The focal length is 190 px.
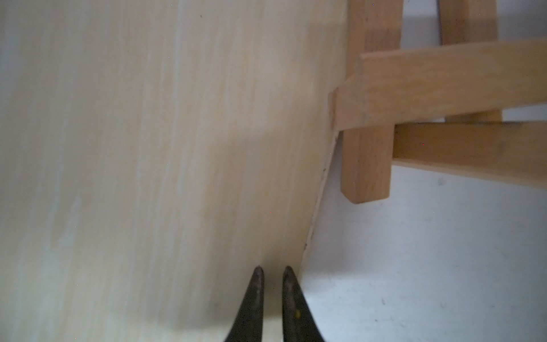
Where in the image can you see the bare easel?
(366, 118)

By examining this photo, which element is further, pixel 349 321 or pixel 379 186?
pixel 349 321

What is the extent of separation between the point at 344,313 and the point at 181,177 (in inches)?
4.25

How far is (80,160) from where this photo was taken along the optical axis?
8.8 cm

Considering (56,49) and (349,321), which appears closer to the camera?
(56,49)

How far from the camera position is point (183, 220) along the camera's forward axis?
0.307 ft

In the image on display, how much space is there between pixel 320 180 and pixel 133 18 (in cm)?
11.3

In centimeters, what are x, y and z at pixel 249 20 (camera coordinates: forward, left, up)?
(9.1, 1.1, 6.5)

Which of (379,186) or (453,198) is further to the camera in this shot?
(453,198)

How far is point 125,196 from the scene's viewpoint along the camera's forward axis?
0.298 feet

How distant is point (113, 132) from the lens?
0.292 feet

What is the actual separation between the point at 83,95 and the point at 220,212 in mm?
80

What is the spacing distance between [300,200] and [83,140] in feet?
0.345

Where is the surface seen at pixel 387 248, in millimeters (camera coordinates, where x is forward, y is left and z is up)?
(104, -62, -41)

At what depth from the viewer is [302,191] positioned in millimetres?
98

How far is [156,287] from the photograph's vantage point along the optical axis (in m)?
0.094

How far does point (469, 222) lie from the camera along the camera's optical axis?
0.352 feet

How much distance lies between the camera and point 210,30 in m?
0.091
